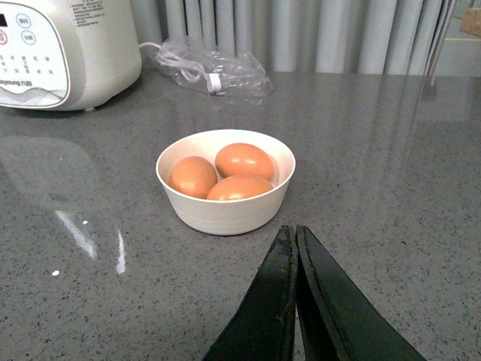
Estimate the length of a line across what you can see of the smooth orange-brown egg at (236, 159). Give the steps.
Real size ≈ 5.5 cm
Opposite edges: (215, 158), (272, 162)
Apparent size = √((272 - 215)² + (162 - 158)²) = 57 px
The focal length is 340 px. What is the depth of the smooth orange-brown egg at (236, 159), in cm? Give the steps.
Depth = focal length × real size / apparent size = 340 × 5.5 / 57 = 32.8 cm
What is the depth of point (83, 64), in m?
0.45
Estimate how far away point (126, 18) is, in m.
0.52
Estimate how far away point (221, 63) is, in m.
0.57
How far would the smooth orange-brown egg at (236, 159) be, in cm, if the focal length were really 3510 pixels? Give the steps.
Depth = focal length × real size / apparent size = 3510 × 5.5 / 57 = 338.7 cm
